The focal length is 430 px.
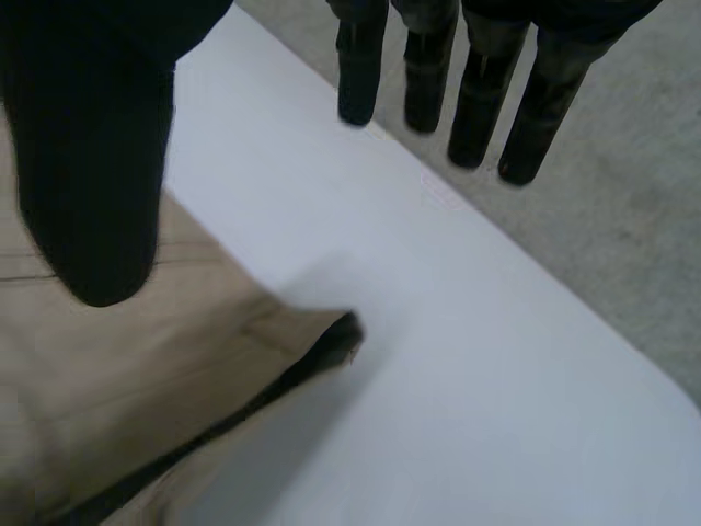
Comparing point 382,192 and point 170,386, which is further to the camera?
point 382,192

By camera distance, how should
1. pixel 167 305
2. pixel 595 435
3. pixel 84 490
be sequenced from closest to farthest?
pixel 84 490 → pixel 167 305 → pixel 595 435

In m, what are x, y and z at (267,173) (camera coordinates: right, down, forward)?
(-0.092, -0.100, 0.503)

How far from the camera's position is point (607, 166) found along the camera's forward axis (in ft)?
1.846

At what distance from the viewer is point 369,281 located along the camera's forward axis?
48.3 centimetres

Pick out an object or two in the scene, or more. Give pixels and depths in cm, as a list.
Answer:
- shorts [111, 374]: 31.6 cm

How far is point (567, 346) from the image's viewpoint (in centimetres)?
56.5

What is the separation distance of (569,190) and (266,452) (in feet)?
1.686

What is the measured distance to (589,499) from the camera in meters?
0.445

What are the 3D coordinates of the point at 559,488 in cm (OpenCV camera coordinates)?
(21.9, 23.6, 44.0)

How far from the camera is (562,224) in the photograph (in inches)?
24.17

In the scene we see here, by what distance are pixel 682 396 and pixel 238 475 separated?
61.4cm

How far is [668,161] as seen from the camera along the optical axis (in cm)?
52.8

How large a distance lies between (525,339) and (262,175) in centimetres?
37.9

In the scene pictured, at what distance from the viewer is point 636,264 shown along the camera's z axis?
58.3cm

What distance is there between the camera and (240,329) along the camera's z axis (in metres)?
0.379

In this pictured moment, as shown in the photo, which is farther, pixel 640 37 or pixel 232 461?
pixel 640 37

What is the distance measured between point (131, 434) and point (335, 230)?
29.0 centimetres
